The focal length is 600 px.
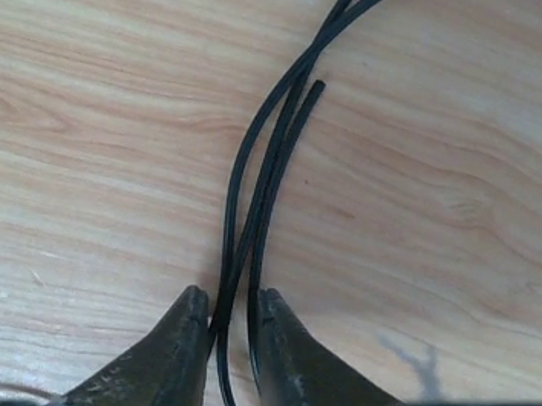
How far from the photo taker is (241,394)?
0.516 feet

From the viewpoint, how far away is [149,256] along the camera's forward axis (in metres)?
0.149

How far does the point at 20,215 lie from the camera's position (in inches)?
5.79

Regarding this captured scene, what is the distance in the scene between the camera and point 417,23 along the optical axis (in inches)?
5.46

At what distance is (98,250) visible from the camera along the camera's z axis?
0.149 metres

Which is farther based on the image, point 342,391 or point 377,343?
point 377,343

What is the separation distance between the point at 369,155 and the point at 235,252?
1.59 inches

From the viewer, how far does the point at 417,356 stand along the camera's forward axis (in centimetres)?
15.5

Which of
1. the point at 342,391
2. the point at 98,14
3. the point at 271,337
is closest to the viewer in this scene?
the point at 342,391

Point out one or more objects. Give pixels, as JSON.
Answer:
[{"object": "wires", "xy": [254, 166]}]

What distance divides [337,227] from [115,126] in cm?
5.9

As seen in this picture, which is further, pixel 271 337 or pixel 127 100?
pixel 127 100

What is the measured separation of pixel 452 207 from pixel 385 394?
0.074 metres

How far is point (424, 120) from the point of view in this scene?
0.143 meters

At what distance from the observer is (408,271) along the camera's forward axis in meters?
0.151

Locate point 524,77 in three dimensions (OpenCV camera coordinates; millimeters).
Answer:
(58, -29, 141)

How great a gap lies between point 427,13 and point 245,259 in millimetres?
72

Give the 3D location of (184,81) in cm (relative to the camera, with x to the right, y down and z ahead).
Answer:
(-2.1, -2.8, 14.1)
